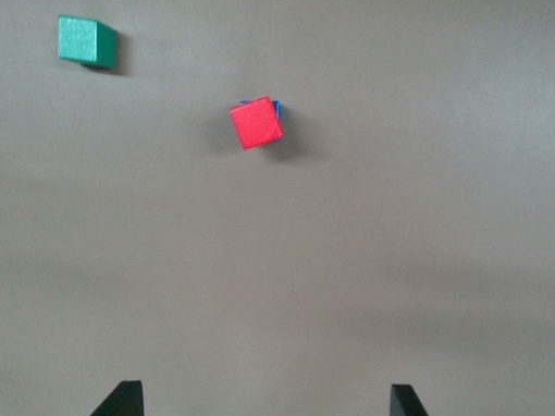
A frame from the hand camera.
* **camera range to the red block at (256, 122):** 19.3 inches
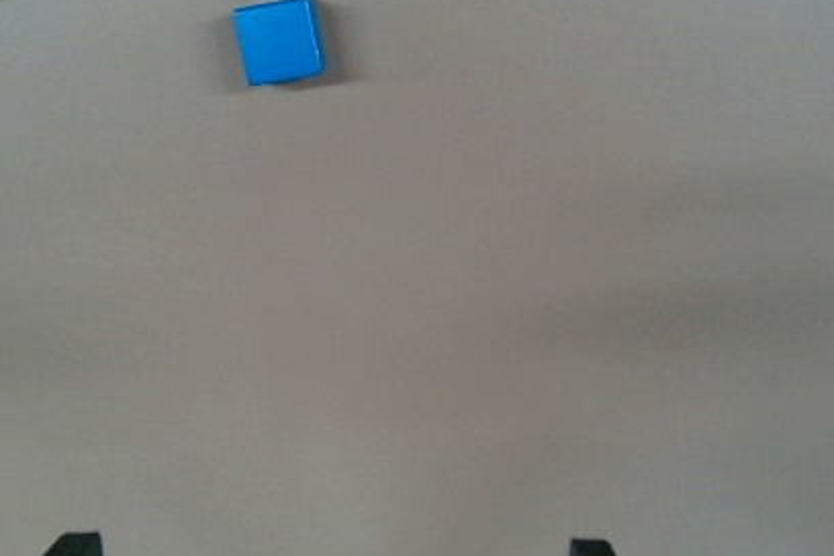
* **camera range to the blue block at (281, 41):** 20.4 inches
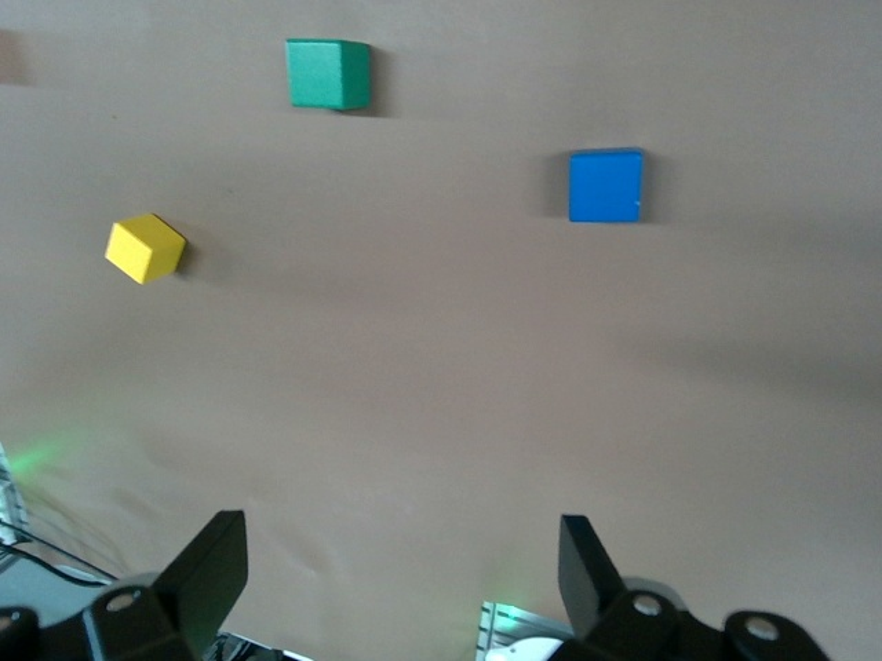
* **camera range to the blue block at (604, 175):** 15.4 inches
